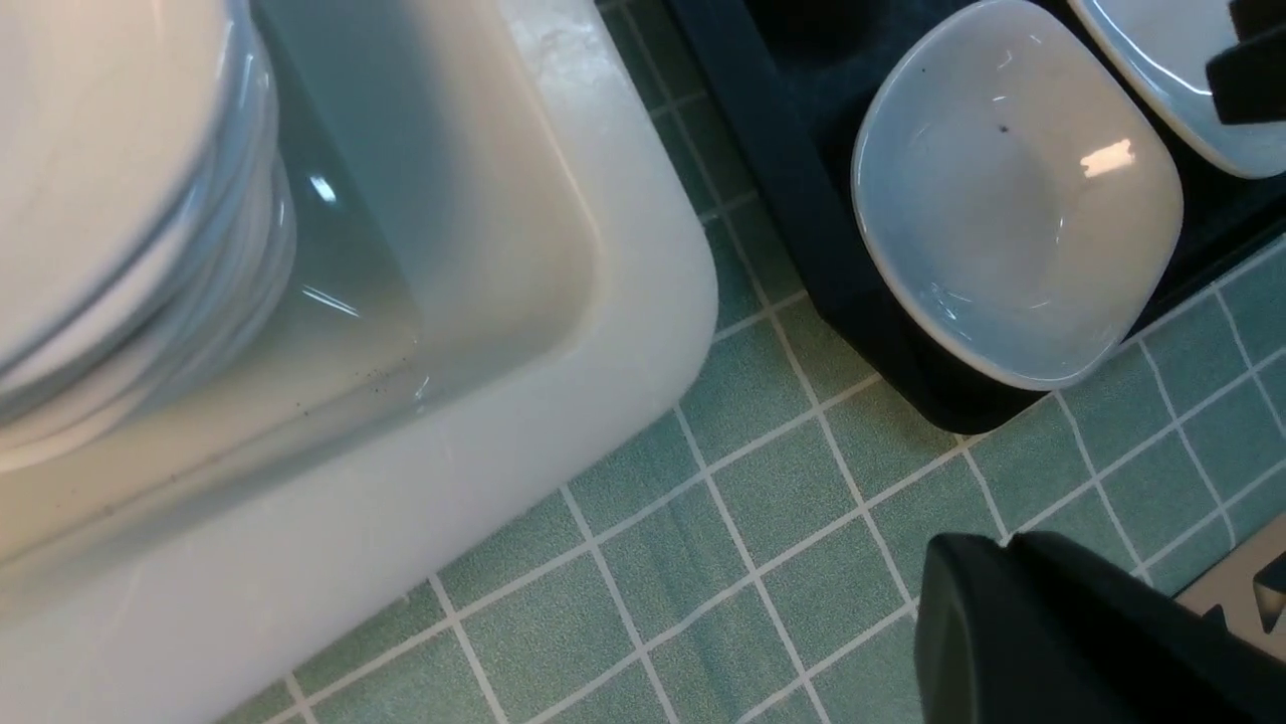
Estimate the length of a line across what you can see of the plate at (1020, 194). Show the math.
Real size ≈ 12.7 cm
Edges: (891, 74), (1135, 319)
Size in pixels = sqrt((1135 - 891)^2 + (319 - 74)^2) = 346 px
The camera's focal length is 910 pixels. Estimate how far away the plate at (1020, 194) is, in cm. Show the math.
Distance from the camera = focal length * real size / size in pixels = 910 * 12.7 / 346 = 33.4 cm
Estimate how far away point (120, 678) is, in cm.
12.8
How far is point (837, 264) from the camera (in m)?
0.296
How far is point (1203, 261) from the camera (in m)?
0.376
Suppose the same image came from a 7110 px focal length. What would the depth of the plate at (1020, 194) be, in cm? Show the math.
Distance from the camera = focal length * real size / size in pixels = 7110 * 12.7 / 346 = 261.0 cm
